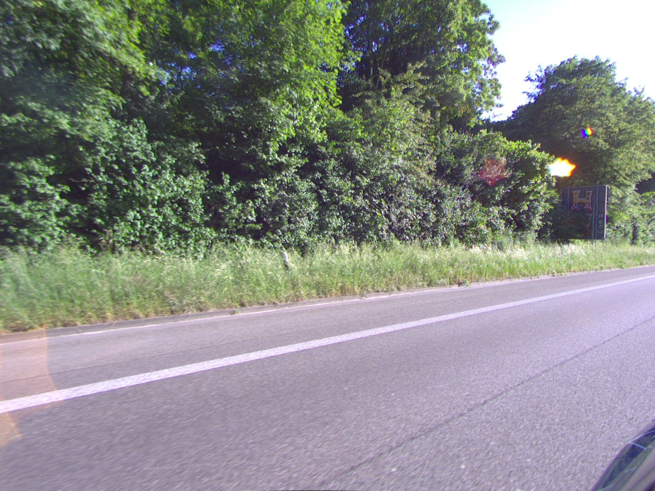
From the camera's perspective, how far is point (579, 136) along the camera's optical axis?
1319 inches

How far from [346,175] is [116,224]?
863cm

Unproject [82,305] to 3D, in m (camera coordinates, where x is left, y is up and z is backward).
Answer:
(4.25, -1.00, -6.93)

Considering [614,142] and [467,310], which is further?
[614,142]

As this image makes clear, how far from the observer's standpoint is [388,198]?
59.3 feet

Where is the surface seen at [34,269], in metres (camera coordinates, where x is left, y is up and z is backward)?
(5.85, -0.46, -7.94)

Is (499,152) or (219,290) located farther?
(499,152)

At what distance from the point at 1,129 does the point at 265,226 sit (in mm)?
7328

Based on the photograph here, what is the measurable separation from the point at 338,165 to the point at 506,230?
14.7 metres

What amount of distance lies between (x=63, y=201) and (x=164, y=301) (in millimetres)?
6431

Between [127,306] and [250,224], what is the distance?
590 cm

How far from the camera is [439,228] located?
779 inches

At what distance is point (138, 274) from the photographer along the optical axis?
776 centimetres

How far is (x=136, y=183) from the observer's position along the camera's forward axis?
10512 millimetres

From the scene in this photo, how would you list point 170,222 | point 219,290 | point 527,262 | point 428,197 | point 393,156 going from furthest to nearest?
1. point 428,197
2. point 527,262
3. point 393,156
4. point 170,222
5. point 219,290

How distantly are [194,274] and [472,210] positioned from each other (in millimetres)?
16984

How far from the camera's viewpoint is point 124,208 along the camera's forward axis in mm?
10380

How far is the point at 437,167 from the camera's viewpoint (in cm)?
1958

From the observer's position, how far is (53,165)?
30.3 feet

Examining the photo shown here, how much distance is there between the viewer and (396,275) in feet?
41.0

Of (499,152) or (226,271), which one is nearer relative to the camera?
(226,271)

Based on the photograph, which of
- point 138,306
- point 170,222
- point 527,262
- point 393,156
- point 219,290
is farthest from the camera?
point 527,262

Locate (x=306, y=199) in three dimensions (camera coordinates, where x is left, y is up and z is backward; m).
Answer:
(0.74, 1.55, -14.36)
